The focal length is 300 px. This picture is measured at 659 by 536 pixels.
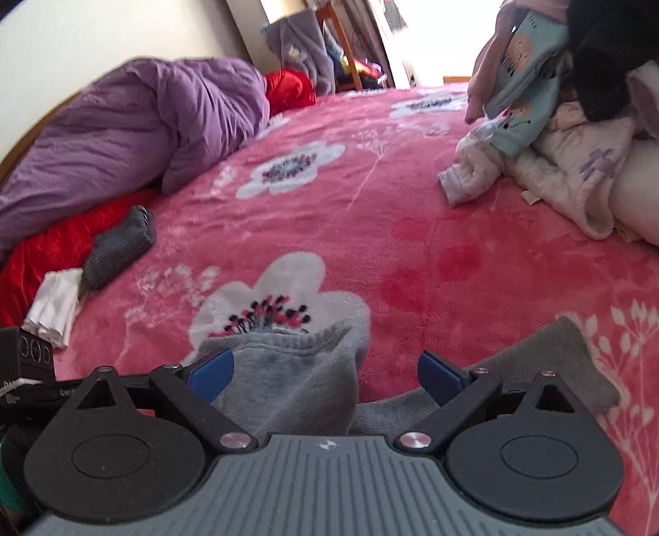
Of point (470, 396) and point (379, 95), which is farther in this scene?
point (379, 95)

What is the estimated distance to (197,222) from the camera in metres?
0.54

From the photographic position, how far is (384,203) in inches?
14.99

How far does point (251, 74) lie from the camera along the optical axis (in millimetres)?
871

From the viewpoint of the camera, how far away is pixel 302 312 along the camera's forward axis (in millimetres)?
301

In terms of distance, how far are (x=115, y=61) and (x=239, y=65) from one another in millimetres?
832

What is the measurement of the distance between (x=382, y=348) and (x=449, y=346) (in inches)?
2.18

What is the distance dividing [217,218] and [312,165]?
0.667ft

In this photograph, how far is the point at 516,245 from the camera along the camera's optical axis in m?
0.26

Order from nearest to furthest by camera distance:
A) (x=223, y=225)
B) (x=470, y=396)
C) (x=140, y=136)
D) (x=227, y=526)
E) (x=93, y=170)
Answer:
(x=227, y=526), (x=470, y=396), (x=223, y=225), (x=93, y=170), (x=140, y=136)

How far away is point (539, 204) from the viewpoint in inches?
11.37

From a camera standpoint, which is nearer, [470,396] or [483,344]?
[470,396]

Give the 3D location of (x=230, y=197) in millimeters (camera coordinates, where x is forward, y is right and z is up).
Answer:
(579, -189, 161)

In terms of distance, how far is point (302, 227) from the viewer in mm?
399

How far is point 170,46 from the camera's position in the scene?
119.7cm

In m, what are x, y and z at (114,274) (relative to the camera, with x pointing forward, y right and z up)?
(0.521, -0.430, 0.007)

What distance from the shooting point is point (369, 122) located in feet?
2.14

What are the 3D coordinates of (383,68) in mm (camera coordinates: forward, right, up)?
(1664, 391, 1386)

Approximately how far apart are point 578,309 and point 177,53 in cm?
198.8

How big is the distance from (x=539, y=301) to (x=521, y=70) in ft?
1.05

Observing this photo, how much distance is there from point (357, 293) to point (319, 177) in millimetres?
288

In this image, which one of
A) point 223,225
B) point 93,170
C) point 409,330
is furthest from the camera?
point 93,170

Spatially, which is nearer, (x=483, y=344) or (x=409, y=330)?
(x=483, y=344)
